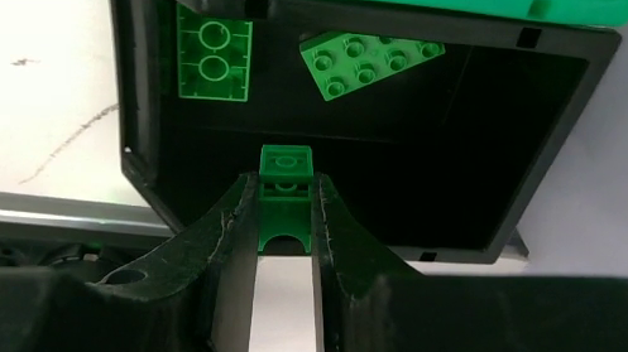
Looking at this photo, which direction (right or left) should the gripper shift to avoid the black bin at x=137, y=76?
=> right
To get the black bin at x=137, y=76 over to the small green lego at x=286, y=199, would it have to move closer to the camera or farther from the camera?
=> closer
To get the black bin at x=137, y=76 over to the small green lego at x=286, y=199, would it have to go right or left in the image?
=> right
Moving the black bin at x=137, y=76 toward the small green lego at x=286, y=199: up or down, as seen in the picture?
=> down
